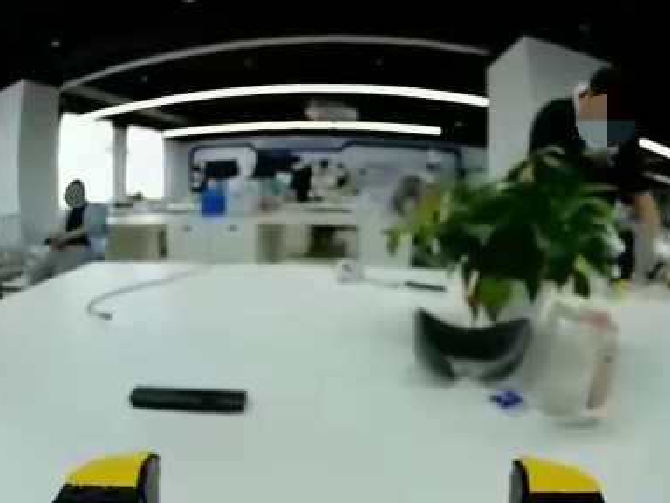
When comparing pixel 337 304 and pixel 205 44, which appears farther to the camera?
pixel 205 44

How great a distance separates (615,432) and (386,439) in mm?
296

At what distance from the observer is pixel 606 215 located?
434 millimetres

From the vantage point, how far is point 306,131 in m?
4.741

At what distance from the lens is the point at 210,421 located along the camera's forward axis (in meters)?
0.373

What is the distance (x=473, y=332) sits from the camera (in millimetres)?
523

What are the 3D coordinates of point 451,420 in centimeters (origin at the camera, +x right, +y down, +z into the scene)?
(13.7, 19.5, 38.6)

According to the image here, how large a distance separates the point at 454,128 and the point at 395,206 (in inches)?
82.23

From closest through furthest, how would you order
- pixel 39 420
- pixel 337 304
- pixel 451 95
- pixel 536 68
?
pixel 39 420 → pixel 337 304 → pixel 536 68 → pixel 451 95

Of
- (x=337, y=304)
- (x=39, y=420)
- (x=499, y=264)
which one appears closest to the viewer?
(x=39, y=420)

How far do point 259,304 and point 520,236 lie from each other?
55.3cm

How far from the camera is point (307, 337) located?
62.5 centimetres

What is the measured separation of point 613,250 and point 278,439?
51.8 centimetres

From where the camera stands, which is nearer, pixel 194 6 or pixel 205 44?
pixel 194 6

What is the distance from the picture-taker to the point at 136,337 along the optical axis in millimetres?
583

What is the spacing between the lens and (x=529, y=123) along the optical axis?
7.937 feet

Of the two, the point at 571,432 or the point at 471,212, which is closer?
the point at 571,432

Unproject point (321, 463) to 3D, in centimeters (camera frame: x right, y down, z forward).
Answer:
(-1.2, 20.5, 31.6)

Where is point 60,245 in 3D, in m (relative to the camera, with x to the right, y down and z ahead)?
(-2.011, -0.093, 2.170)

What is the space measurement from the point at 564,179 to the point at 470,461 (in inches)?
16.51

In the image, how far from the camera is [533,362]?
0.429m

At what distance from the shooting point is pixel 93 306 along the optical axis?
28.88 inches

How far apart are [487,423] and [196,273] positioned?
0.932 metres
